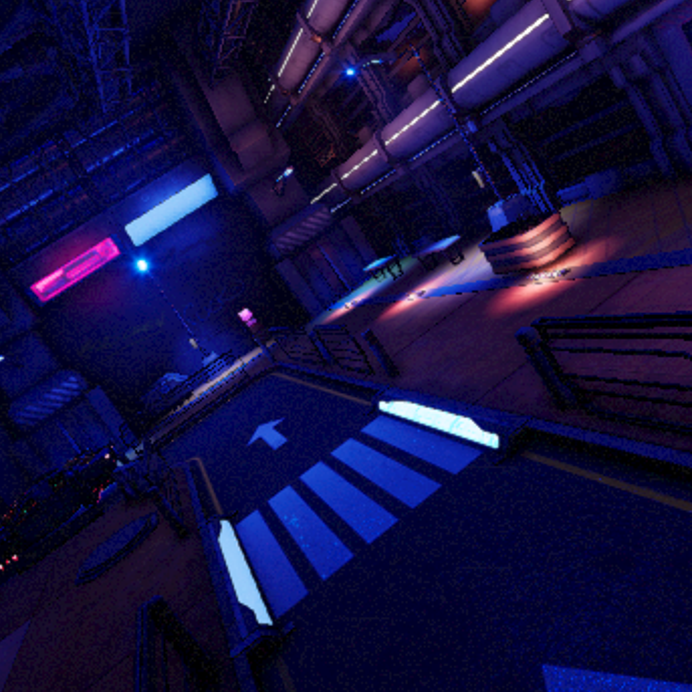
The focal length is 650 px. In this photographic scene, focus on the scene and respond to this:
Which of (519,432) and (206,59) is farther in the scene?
(206,59)

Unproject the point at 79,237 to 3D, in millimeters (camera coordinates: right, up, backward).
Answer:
(-11597, 4719, -27405)

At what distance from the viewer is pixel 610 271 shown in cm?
1099

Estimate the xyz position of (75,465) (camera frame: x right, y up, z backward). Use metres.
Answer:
(-8.21, -3.60, -19.13)

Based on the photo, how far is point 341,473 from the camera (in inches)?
414

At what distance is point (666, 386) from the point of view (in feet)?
19.1

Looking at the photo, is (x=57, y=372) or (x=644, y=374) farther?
(x=57, y=372)

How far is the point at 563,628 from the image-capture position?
16.5 feet

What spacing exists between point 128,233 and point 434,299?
17.0 m

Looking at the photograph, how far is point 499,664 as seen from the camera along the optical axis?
16.7 ft

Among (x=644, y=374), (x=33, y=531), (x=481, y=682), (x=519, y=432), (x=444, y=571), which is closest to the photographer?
(x=481, y=682)

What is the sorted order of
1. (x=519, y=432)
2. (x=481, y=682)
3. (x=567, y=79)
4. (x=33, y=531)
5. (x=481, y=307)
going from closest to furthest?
(x=481, y=682)
(x=519, y=432)
(x=481, y=307)
(x=567, y=79)
(x=33, y=531)

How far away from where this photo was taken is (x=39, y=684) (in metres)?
9.42

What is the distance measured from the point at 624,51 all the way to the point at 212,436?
14130 mm

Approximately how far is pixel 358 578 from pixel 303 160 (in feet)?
87.4

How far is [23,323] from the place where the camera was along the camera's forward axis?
982 inches

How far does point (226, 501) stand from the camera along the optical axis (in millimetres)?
12735

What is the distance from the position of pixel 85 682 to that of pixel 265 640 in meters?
3.36

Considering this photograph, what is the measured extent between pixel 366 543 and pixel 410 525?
639 millimetres

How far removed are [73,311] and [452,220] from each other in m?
17.2

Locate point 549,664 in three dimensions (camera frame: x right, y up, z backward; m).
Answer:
(1.48, -2.33, -4.81)

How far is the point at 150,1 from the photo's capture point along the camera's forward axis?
21775 mm

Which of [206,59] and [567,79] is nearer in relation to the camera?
[567,79]
